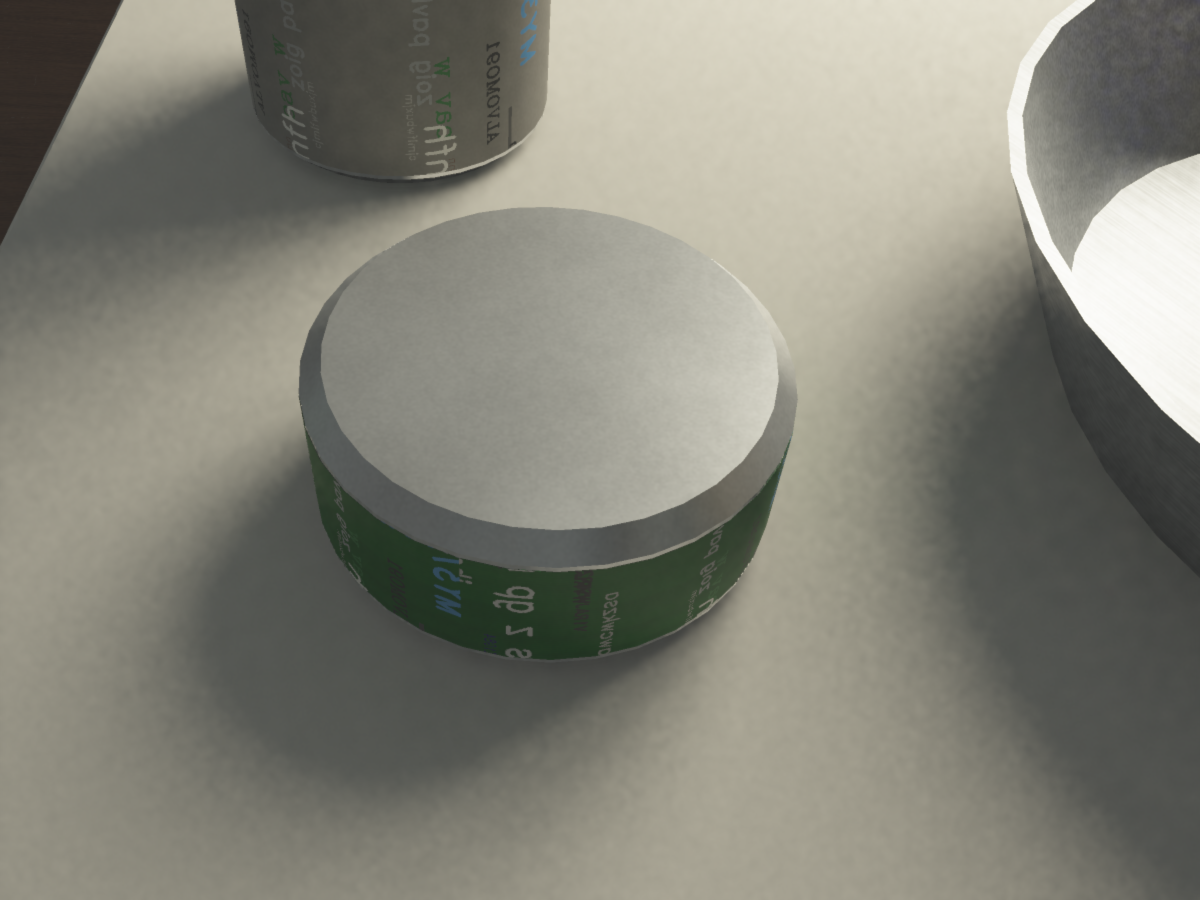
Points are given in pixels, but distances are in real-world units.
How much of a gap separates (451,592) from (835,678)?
68 mm

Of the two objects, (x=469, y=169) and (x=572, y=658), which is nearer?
(x=572, y=658)

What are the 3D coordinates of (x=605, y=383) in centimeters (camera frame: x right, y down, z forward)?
(0.1, -1.1, 19.5)

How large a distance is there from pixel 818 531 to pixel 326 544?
91 millimetres

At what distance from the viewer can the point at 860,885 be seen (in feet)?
0.59

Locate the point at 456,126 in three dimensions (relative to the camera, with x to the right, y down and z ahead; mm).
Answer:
(-33, -74, 271)

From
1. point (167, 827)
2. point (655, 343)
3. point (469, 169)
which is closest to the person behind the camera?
point (167, 827)

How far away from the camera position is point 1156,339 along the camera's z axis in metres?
0.26

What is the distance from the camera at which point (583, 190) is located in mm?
287

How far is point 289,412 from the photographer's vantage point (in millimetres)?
233

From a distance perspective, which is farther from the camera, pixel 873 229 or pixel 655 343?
pixel 873 229

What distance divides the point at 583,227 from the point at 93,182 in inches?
5.08

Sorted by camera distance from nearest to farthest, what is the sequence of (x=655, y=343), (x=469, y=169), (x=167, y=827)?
(x=167, y=827) → (x=655, y=343) → (x=469, y=169)

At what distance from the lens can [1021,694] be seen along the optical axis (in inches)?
7.97

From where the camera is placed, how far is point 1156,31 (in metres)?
0.29

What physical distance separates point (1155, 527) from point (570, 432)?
11.8 centimetres

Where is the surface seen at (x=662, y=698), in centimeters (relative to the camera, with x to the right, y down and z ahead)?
(1.0, 4.1, 19.7)

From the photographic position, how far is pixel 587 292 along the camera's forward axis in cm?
21.0

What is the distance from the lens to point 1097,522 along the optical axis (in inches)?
9.01

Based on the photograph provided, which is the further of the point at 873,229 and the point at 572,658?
the point at 873,229

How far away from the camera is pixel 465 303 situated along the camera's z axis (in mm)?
206

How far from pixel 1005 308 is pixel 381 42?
150 millimetres

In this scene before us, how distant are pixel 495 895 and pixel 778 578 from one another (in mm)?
76
